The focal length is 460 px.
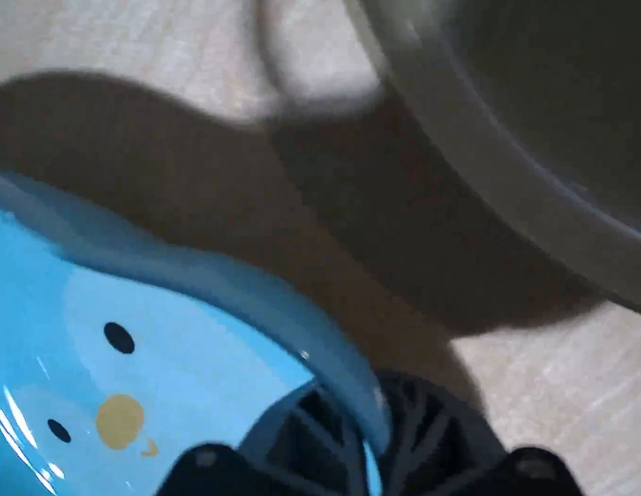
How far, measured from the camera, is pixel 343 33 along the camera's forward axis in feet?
0.345

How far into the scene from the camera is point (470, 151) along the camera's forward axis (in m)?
0.085

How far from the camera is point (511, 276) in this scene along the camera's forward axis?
0.376ft

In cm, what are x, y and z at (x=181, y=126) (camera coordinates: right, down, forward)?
(-3.8, -3.3, 12.5)

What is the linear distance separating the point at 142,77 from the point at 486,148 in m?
0.092

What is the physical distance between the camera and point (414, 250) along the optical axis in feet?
0.392

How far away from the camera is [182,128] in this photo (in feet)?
0.410

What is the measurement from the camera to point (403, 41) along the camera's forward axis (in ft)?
0.272

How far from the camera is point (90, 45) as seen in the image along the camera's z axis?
0.406 feet

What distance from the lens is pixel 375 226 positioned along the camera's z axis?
12.0cm

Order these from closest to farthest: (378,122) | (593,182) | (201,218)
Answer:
1. (593,182)
2. (378,122)
3. (201,218)

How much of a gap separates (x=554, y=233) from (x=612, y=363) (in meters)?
0.058

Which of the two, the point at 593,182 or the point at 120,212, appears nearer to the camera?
the point at 593,182

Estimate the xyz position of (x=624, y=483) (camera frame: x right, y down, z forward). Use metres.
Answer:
(0.096, 0.076, 0.127)

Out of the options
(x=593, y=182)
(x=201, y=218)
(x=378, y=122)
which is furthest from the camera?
(x=201, y=218)

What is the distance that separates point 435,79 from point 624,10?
0.143ft

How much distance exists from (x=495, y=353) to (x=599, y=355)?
29mm

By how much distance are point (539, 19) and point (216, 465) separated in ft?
0.347

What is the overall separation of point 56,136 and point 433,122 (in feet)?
0.377

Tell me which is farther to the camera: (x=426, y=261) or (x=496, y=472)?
(x=426, y=261)

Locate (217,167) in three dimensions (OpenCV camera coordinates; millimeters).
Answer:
(-28, -22, 126)

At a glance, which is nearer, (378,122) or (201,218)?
(378,122)

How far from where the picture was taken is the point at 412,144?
11.0cm
